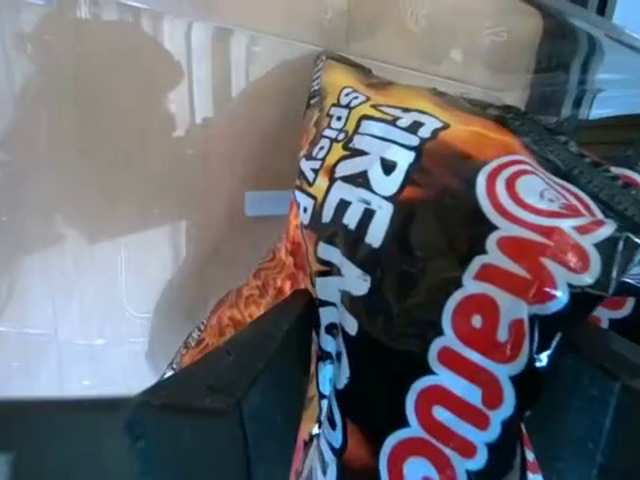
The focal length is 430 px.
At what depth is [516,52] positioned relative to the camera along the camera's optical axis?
18.3 centimetres

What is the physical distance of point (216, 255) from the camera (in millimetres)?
155

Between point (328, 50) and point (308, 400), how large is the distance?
11.4cm

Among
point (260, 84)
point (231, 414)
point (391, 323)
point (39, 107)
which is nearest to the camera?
point (231, 414)

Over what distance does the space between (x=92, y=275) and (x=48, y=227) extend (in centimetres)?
1.9

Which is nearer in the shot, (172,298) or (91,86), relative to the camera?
(91,86)

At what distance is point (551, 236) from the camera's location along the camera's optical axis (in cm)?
7.3

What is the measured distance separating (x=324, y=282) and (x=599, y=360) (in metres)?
0.051

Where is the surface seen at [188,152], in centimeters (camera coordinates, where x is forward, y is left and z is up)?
(14.0, 4.1, 2.8)

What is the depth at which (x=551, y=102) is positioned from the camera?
0.194 meters

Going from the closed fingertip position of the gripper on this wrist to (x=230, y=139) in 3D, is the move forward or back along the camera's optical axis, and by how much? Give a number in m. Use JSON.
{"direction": "forward", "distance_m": 0.036}

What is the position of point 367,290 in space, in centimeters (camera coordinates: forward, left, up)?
(8.4, -0.9, -1.0)

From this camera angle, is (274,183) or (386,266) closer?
(386,266)

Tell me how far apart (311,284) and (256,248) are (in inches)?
2.56

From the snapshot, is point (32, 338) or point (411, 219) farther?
point (32, 338)

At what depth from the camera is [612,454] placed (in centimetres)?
5.8

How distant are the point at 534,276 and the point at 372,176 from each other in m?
0.038

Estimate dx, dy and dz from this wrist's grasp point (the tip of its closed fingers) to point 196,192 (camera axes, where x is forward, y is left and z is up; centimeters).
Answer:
(3.7, 5.9, 3.4)

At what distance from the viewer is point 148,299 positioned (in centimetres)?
15.0

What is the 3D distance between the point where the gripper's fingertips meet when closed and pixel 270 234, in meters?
0.067

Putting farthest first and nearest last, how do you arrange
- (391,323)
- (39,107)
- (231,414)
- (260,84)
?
(260,84) → (39,107) → (391,323) → (231,414)

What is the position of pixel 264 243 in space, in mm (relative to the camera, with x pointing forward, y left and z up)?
(161, 20, -1)

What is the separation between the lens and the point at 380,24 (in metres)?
0.153

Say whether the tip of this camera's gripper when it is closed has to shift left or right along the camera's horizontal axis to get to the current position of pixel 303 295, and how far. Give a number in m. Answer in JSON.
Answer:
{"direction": "left", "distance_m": 0.022}

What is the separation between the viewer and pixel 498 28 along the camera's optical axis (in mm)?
175

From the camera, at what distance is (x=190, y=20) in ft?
0.423

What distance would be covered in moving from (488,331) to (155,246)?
0.362 feet
